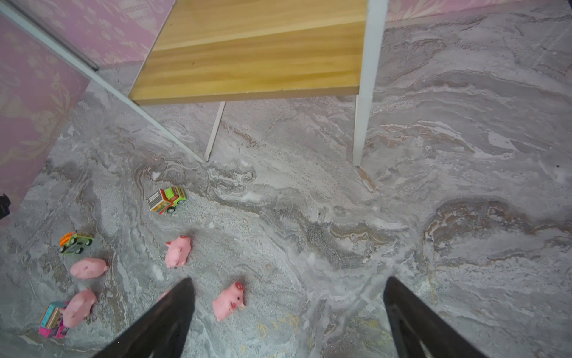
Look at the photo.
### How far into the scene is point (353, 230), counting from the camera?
about 29.0 cm

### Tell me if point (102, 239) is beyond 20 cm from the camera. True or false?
true

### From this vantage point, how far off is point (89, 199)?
about 43.8 cm

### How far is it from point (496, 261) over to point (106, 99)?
about 87.1 cm

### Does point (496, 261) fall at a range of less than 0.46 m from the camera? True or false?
true

